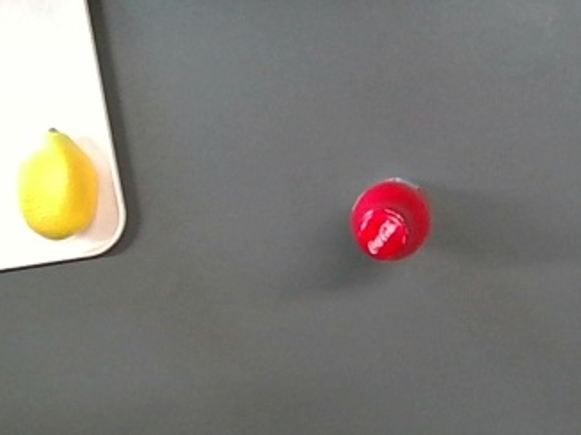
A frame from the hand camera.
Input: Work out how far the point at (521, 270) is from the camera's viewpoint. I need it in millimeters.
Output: about 535 mm
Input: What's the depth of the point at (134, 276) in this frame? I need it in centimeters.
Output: about 59.2 cm
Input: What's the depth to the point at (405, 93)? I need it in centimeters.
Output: about 54.1 cm
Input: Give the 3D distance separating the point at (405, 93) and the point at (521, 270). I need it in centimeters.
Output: about 17.1 cm
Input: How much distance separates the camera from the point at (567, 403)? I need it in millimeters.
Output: about 536 mm
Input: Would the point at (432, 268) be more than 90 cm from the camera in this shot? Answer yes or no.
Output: no
